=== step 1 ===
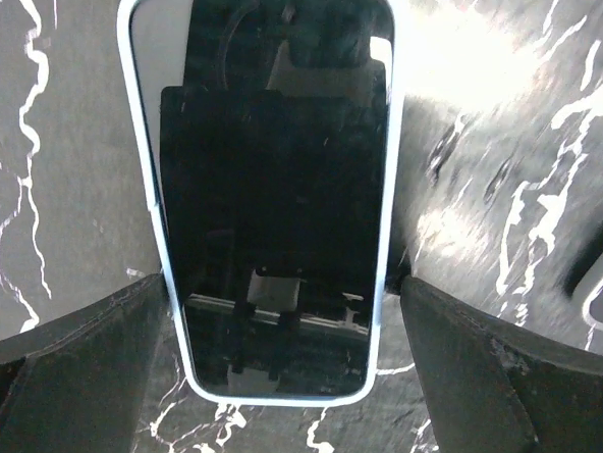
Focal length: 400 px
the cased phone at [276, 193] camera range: 13.0 cm.
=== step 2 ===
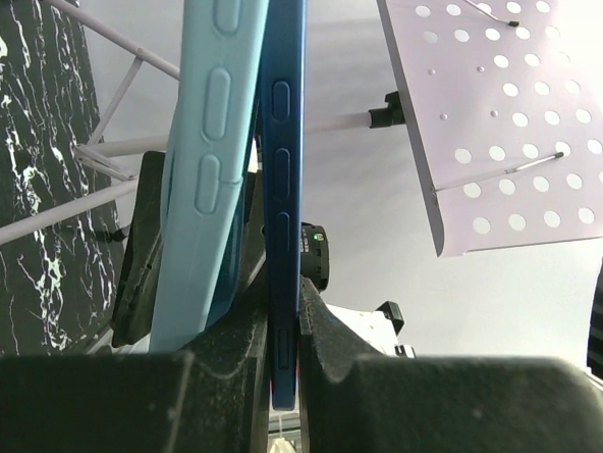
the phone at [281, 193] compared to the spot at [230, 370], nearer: The spot at [230, 370].
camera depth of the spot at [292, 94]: 8.4 cm.
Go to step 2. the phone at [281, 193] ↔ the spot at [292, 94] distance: 2.3 cm.
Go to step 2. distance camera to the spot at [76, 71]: 60.5 cm.
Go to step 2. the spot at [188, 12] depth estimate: 6.9 cm.
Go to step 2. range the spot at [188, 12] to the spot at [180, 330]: 7.0 cm.
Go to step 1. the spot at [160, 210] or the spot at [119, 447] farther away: The spot at [160, 210].
